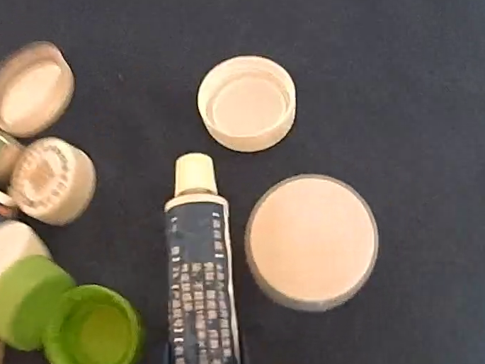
Operator: If the dark-blue printed tube at (203, 309) were exchanged with the large white lid at (312, 243), would the dark-blue printed tube at (203, 309) have to travel rightward in the camera's view? Return JSON.
Robot: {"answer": "yes"}
Operator: If the image is given a quarter turn clockwise, would the dark-blue printed tube at (203, 309) end up below or above the large white lid at (312, 243)? Return JSON.
Robot: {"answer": "above"}
Operator: Reading the objects left to right like words in a sentence, does the open green cap at (95, 331) come after or before the upturned white cap at (246, 104)? Return JSON.
Robot: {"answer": "before"}
Operator: With 12 o'clock as straight ahead, which is closer to the direction of the open green cap at (95, 331) for a viewer in front of the camera looking back at it: 9 o'clock or 3 o'clock? Return JSON.
Robot: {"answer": "3 o'clock"}
